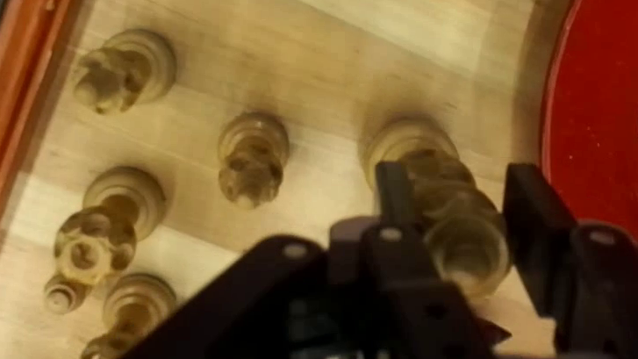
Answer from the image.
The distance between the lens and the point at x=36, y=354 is 27.7 cm.
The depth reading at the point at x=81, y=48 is 24.2 cm.
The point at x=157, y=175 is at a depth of 25.8 cm.
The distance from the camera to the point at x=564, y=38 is 22.5 cm.
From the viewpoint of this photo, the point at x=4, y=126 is 23.5 cm away.
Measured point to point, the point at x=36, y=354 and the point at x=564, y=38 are 24.4 cm apart.
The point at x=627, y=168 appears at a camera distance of 25.3 cm.
